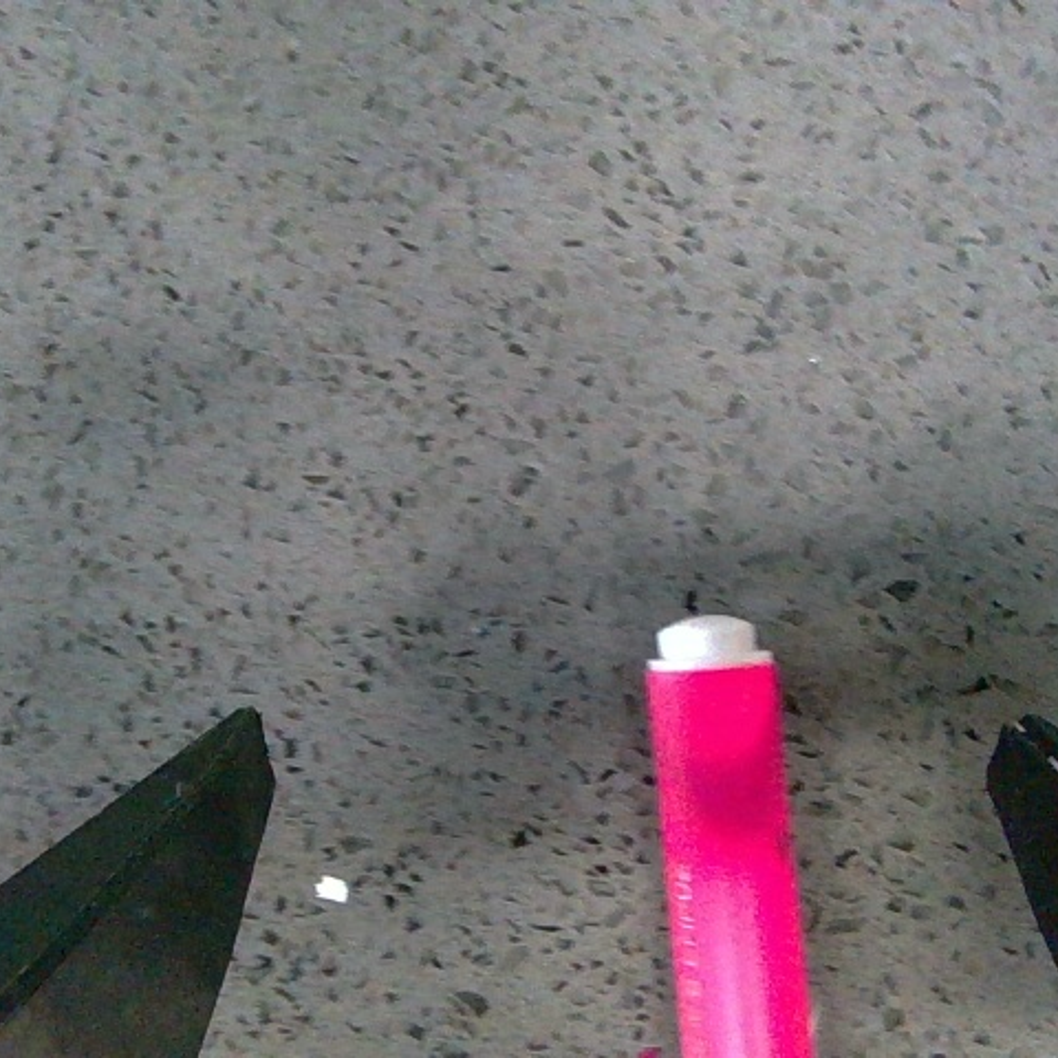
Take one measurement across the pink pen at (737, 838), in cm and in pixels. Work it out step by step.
Real size ≈ 1.5 cm
Endpoints: (663, 846), (788, 833)
Apparent size = √((788 − 663)² + (846 − 833)²) = 126 px
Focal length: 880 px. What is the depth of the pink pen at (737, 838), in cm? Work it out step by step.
Depth = focal length × real size / apparent size = 880 × 1.5 / 126 = 10.5 cm
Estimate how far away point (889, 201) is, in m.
0.12
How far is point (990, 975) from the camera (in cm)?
10.5
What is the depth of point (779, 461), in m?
0.12
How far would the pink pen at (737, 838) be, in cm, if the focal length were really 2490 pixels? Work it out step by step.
Depth = focal length × real size / apparent size = 2490 × 1.5 / 126 = 29.6 cm
